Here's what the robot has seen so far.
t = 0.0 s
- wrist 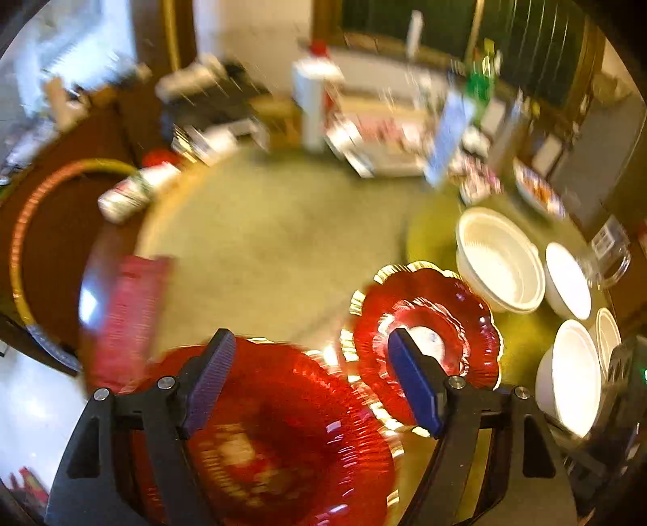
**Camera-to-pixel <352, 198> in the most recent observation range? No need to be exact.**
364 millimetres.

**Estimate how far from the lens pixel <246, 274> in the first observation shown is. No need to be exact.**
279 millimetres.

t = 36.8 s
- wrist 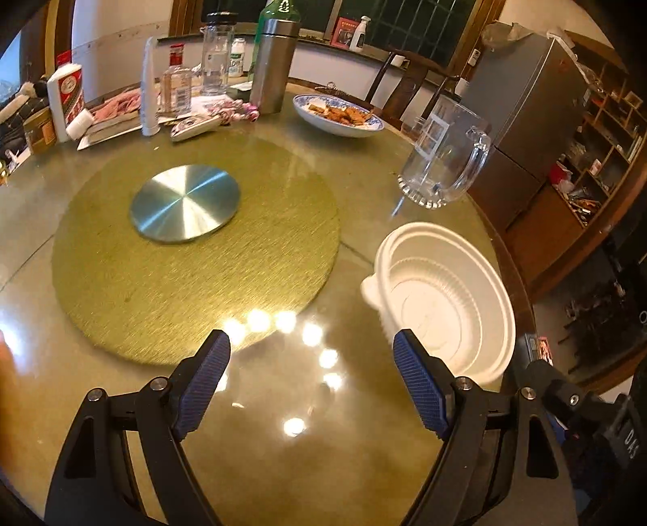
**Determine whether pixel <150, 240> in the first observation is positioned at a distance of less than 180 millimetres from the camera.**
Nope.

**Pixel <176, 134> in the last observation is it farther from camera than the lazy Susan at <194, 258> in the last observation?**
Yep.

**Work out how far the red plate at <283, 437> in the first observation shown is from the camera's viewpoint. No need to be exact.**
155 millimetres.

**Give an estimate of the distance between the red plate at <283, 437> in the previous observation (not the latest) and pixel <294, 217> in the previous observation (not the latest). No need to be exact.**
265 millimetres.

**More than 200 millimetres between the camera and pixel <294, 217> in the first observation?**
Yep.

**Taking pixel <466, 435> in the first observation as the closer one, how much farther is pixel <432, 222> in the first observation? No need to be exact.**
274 millimetres.

